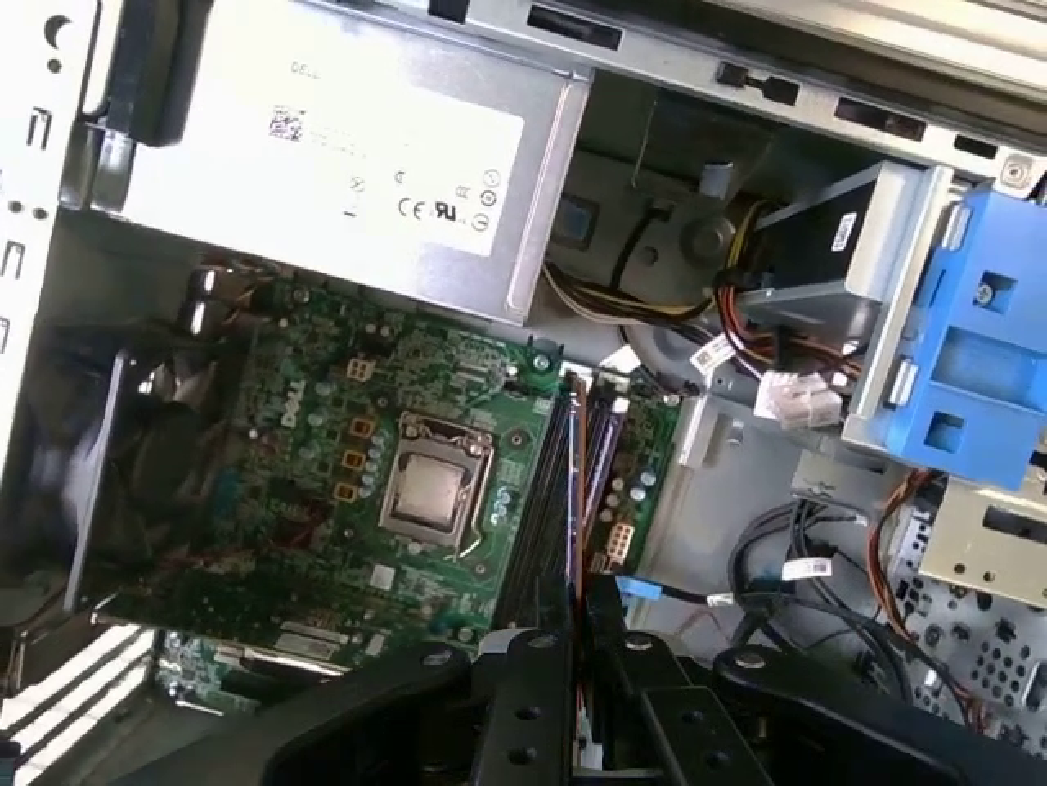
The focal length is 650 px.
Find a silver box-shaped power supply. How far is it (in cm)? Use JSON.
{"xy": [372, 148], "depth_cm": 19.5}
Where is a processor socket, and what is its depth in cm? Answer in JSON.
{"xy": [442, 465], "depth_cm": 34.5}
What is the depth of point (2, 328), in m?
0.187
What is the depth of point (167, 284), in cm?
26.0
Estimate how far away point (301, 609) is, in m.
0.325
